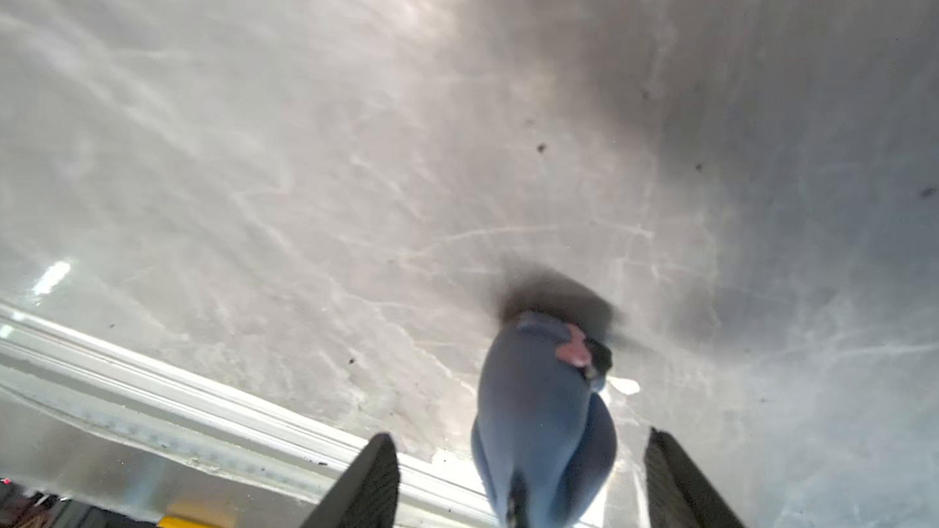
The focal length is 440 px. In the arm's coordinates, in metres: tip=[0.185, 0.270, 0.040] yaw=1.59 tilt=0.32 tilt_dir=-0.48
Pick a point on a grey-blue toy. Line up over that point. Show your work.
Grey-blue toy: at (536, 423)
Going straight down, the gripper lands at: (525, 458)
Offset right in the picture ≈ 0.001 m
Offset up in the picture ≈ 0.013 m
Picture right, in the arm's axes = (cos(yaw), sin(yaw)) = (cos(1.59), sin(1.59)) = (-0.019, 1.000)
Picture up, in the arm's axes = (-sin(yaw), cos(yaw)) = (-1.000, -0.019)
Move = offset right × picture right + offset up × picture up = 0.001 × (-0.019, 1.000) + 0.013 × (-1.000, -0.019) = (-0.013, 0.001) m
Goal = tip + move = (0.185, 0.270) + (-0.013, 0.001) = (0.172, 0.271) m
Length of the move = √((-0.013)² + 0.001²) = 0.013 m
Lined up before moving (within 0.02 m)? 0.013 < 0.02, so yes
